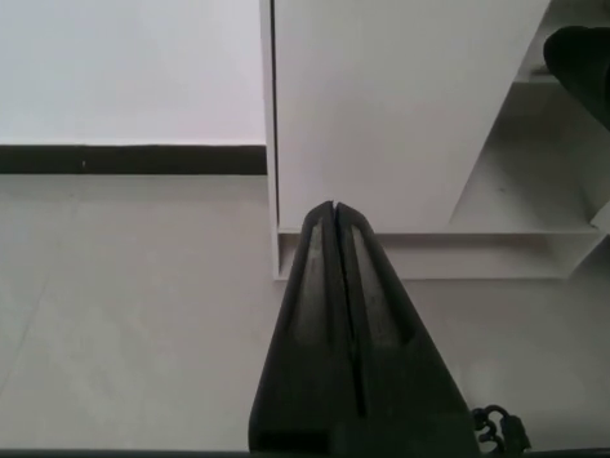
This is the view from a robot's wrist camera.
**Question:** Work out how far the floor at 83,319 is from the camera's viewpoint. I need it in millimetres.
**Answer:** 540 mm.

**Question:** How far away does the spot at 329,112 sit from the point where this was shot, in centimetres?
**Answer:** 38.1 cm.

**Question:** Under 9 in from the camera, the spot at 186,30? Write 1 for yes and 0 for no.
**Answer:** 0

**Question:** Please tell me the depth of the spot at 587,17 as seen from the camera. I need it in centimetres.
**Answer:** 49.2 cm.

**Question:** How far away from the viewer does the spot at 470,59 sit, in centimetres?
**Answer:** 34.5 cm.

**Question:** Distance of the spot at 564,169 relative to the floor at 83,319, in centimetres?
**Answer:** 66.2 cm.

